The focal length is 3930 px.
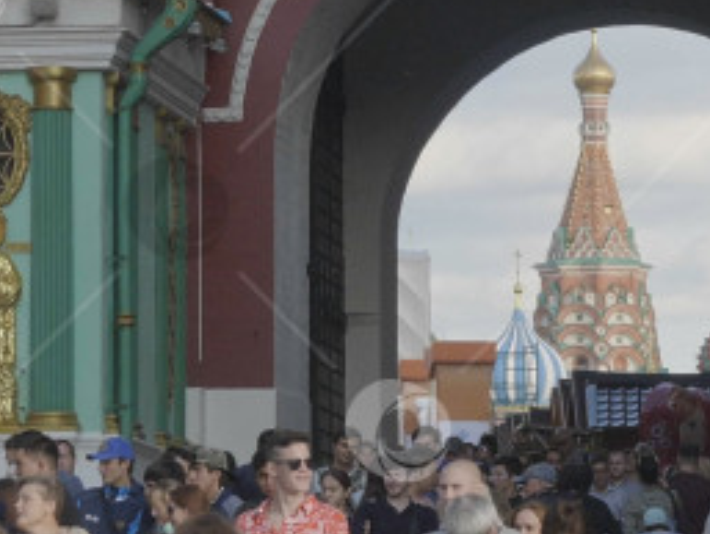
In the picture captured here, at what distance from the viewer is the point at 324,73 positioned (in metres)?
32.1

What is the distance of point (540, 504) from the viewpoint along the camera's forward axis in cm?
1452

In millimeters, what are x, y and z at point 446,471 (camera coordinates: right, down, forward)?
(338, 759, 14605)

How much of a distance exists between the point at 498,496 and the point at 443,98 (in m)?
16.4

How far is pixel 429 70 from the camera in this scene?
37.7 meters

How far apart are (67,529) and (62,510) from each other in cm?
176

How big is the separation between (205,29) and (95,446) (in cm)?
428

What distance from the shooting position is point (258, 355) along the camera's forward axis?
30.3 meters

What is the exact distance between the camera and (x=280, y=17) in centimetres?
3044

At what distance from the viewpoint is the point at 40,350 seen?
26109 millimetres

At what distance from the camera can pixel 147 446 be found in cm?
2745

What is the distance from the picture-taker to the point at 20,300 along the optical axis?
85.9 ft

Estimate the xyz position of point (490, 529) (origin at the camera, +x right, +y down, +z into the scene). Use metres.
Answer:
(0.45, 0.87, 13.10)

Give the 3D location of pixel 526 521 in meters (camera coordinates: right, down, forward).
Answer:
(0.64, 0.95, 14.75)

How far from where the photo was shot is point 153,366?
28079 mm
